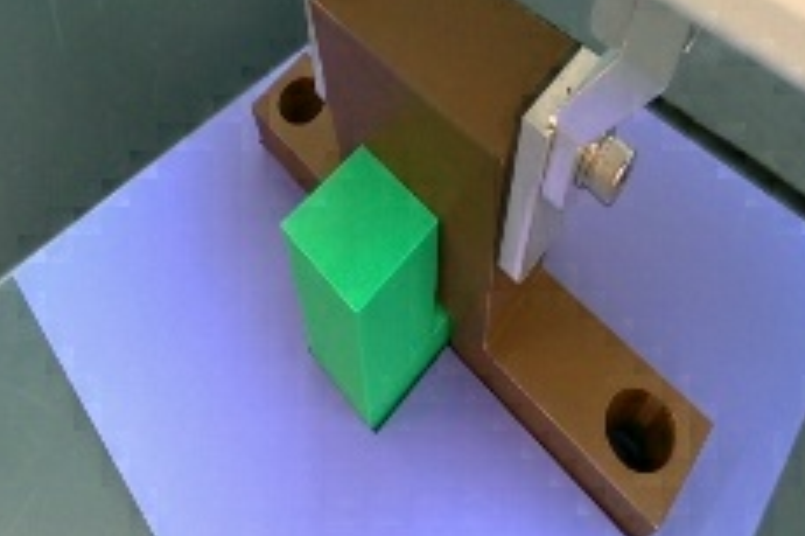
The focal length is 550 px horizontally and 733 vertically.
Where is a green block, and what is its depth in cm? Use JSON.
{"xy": [362, 264], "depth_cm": 14.0}
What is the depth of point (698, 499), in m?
0.17
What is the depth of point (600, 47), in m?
0.34
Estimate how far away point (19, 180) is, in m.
0.26
